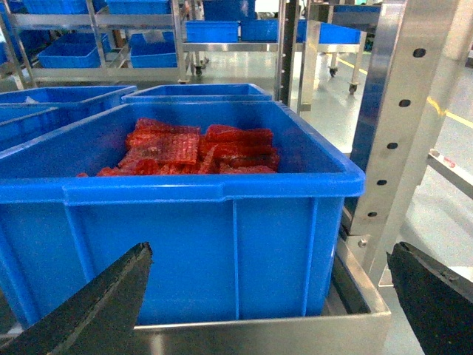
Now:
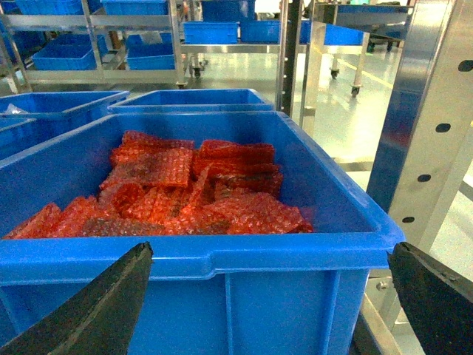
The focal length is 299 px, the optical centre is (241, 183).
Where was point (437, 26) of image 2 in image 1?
[395, 21]
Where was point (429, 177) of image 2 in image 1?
[396, 145]
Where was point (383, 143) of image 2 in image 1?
[360, 122]
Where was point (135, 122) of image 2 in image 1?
[146, 111]
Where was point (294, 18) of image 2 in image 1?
[291, 17]
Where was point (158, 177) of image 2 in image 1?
[170, 156]
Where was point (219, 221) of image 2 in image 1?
hidden
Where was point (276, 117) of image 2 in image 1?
[274, 106]
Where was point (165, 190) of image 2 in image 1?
[176, 167]
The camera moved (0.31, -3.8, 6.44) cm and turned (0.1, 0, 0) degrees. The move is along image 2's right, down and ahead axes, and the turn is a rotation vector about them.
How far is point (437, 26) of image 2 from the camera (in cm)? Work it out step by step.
In image 1: (395, 21)
Lens distortion: small
With the camera's turn undone = (395, 21) rotated by (-0.1, 0, 0) degrees = (395, 22)
Disparity in x = 395 − 437 = -42 px
Pixels from centre = 395 − 241 = 154 px
Depth = (focal length × move right − pixels from centre × move ahead) / disparity = (299 × 0.31 − 154 × 6.44) / (-42) = (92.69 − 991.76) / (-42) = -899.07 / (-42) = 21.4 cm
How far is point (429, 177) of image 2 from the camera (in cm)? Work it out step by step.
In image 1: (396, 145)
Lens distortion: small
With the camera's turn undone = (396, 145) rotated by (-0.1, 0, 0) degrees = (396, 146)
Disparity in x = 396 − 429 = -33 px
Pixels from centre = 396 − 241 = 155 px
Depth = (focal length × move right − pixels from centre × move ahead) / disparity = (299 × 0.31 − 155 × 6.44) / (-33) = (92.69 − 998.2) / (-33) = -905.51 / (-33) = 27.4 cm
